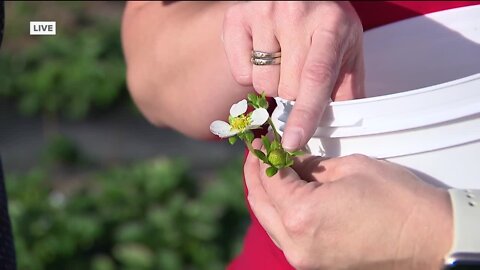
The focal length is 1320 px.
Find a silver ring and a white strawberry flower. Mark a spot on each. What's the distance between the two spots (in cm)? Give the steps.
Silver ring: at (265, 54), depth ≈ 86.1 cm
White strawberry flower: at (239, 120), depth ≈ 80.7 cm
Gap in the image plane ≈ 4.7 cm
Depth gap = 86.1 - 80.7 = 5.4 cm
Straight-line distance = sqrt(gap in the image plane^2 + depth gap^2) = sqrt(4.7^2 + 5.4^2) = 7.2 cm
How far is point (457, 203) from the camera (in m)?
0.77
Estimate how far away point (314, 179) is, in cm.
82.2
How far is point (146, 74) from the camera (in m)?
1.08
